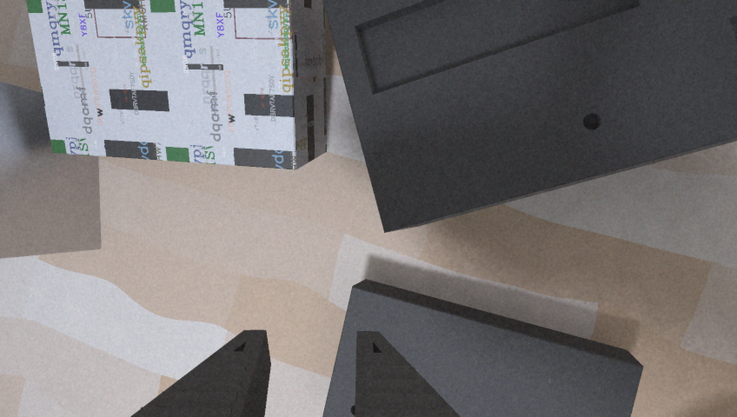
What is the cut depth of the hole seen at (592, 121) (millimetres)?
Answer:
5 mm
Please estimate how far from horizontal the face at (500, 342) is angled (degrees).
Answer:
0°
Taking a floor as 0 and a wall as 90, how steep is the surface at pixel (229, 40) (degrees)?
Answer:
17°
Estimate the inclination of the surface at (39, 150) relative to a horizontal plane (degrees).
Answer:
90°
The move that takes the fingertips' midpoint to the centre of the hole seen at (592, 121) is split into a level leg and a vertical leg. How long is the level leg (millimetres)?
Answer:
86 mm
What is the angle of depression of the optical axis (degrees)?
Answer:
77°
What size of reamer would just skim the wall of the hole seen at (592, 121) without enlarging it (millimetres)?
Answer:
5 mm
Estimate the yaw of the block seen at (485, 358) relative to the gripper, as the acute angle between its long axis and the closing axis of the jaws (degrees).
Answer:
12°
